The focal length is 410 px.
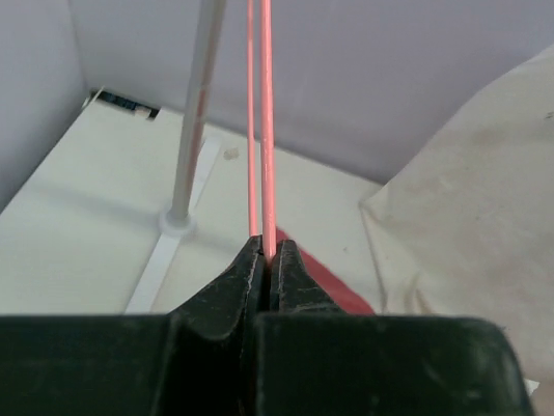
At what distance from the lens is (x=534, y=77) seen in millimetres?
478

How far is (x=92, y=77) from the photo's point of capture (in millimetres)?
748

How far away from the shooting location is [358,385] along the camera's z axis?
31mm

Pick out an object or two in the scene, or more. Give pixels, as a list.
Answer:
- hanger (267, 104)

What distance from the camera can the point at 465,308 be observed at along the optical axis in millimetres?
589

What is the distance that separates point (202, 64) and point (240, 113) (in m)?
0.386

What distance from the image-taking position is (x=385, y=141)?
2.395 ft

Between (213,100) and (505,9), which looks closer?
(505,9)

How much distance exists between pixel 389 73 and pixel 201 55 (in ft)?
1.194

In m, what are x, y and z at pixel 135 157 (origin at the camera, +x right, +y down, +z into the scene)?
(-0.237, -0.086, 0.688)

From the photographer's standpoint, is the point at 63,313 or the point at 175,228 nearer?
the point at 63,313

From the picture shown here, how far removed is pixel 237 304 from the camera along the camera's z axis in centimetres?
8.6

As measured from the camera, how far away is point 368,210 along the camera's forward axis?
0.730 metres

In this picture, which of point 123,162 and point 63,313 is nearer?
point 63,313

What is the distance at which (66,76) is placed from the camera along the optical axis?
2.280 feet

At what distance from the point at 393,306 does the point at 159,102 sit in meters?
0.551

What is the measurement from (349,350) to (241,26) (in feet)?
2.138

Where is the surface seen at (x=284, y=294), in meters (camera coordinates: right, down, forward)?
(0.002, 0.019, 0.092)
